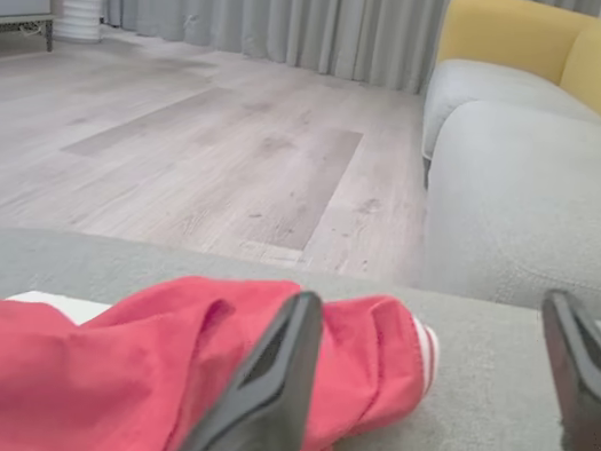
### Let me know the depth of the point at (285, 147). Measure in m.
The point at (285, 147) sits about 2.007 meters away.

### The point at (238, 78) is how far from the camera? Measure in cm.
Looks like 297.0 centimeters.

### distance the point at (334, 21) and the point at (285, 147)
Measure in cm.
roughly 183.2 centimeters

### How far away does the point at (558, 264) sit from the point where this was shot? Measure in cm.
Roughly 56.7 centimeters.

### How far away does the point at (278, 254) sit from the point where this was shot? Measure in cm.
About 125.6 centimeters from the camera.

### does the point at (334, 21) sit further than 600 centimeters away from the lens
No

